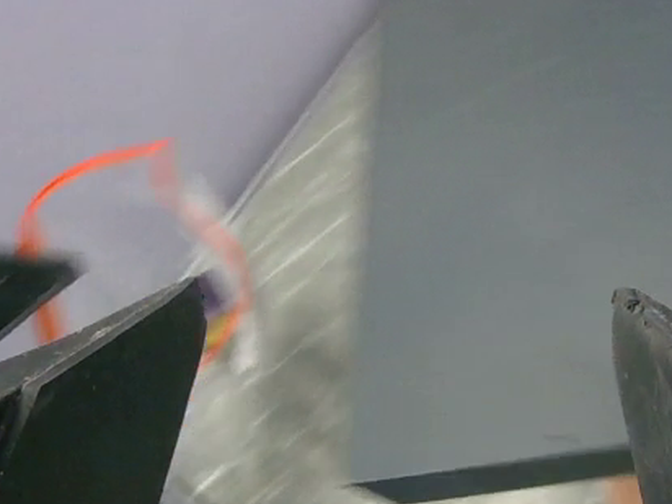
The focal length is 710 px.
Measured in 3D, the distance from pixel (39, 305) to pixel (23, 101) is thirty-six centimetres.
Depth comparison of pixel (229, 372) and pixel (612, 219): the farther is pixel (229, 372).
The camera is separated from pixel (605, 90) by thirty-three centimetres.
